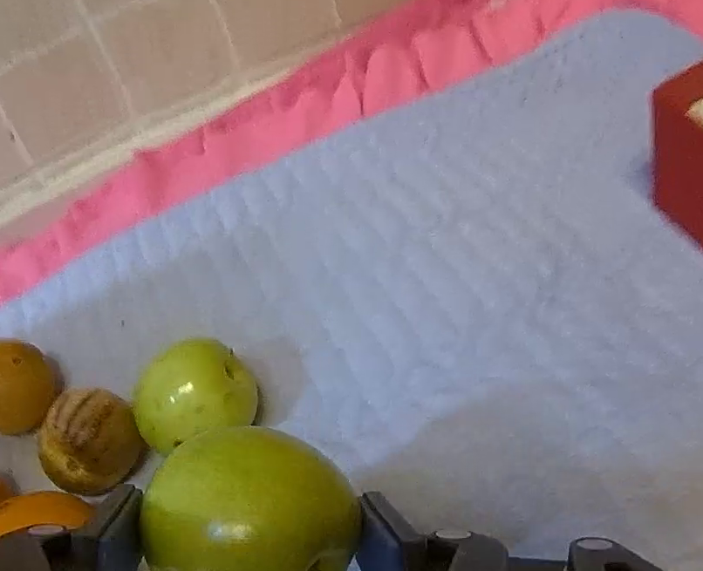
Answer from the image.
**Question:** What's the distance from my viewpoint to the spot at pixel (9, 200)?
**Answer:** 38.3 centimeters

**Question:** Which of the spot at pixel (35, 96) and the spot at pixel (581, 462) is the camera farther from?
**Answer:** The spot at pixel (35, 96)

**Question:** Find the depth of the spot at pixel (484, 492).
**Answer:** 22.2 centimeters

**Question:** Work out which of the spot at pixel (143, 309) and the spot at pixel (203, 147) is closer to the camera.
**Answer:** The spot at pixel (143, 309)

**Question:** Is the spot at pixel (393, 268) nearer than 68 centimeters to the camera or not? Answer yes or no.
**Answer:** Yes

